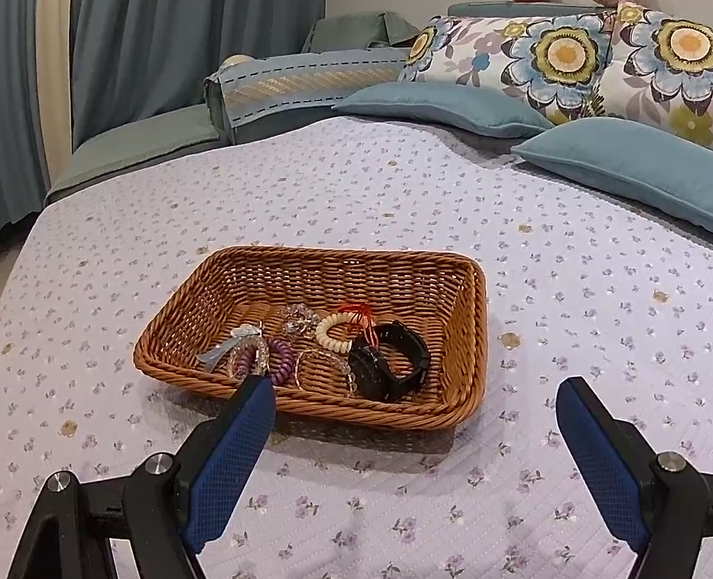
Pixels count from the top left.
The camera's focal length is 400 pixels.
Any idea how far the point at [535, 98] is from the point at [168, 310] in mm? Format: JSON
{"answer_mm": 901}
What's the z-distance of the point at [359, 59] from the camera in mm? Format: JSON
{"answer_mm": 1229}
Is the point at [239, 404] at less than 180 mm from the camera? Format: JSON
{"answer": true}
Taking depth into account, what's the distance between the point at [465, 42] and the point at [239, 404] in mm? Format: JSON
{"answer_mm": 1200}
